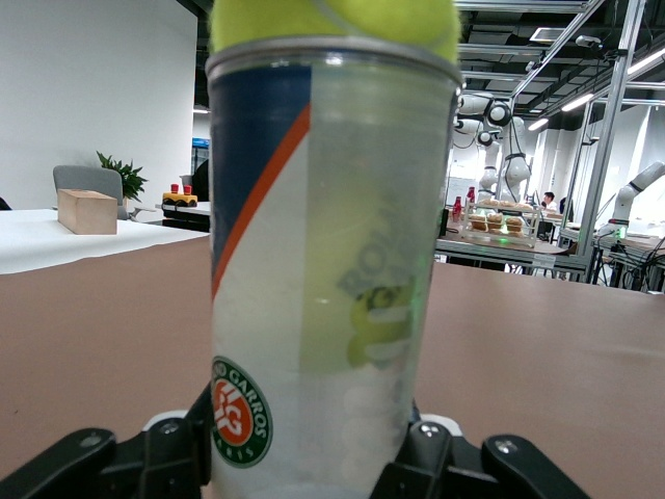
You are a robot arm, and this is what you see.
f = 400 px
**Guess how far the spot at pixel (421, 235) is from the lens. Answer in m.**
0.103 metres.

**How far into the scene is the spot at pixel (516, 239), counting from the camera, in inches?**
Around 70.6 inches.

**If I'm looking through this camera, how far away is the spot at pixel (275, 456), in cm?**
It's about 10.4 centimetres away.

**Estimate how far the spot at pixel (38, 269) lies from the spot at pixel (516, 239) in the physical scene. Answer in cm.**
Estimated: 173.3 centimetres.

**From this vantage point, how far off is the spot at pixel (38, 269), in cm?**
Estimated at 61.8 centimetres.

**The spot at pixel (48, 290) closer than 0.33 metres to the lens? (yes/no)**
No.

